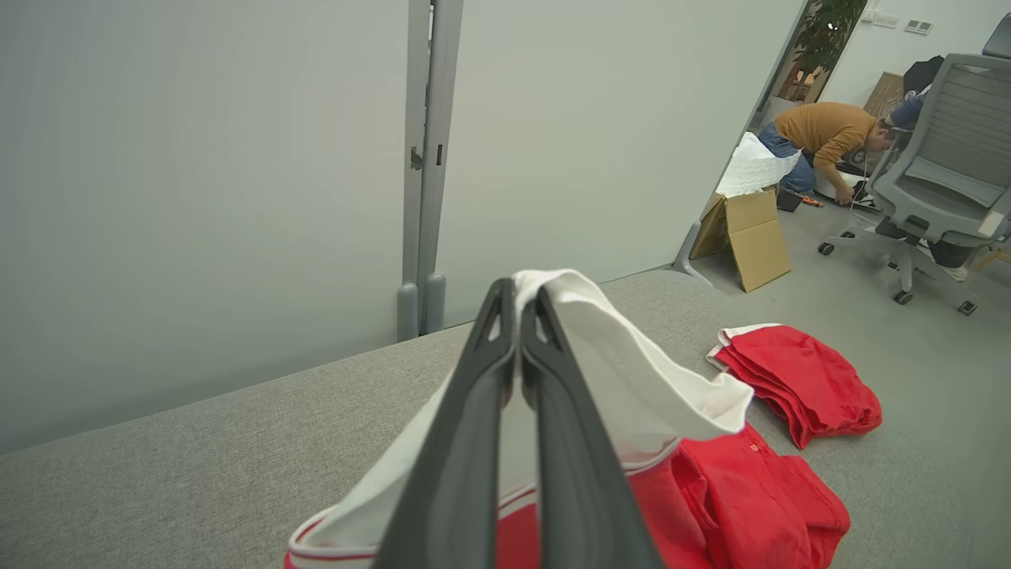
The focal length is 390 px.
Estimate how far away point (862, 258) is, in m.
1.430
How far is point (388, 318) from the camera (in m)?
0.636
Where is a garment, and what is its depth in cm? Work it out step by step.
Pixel: (826, 127)
Edges: (804, 105), (853, 148)
Apparent size = √((853 − 804)² + (148 − 105)²) = 65 px
Physical size ≈ 29.9 cm
Distance = focal length × physical size / apparent size = 390 × 29.9 / 65 = 179.4 cm
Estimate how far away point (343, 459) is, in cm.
27.6
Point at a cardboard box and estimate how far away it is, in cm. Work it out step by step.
Pixel: (738, 218)
Edges: (728, 198), (744, 291)
Apparent size = √((744 − 728)² + (291 − 198)²) = 94 px
Physical size ≈ 27.8 cm
Distance = focal length × physical size / apparent size = 390 × 27.8 / 94 = 115.3 cm
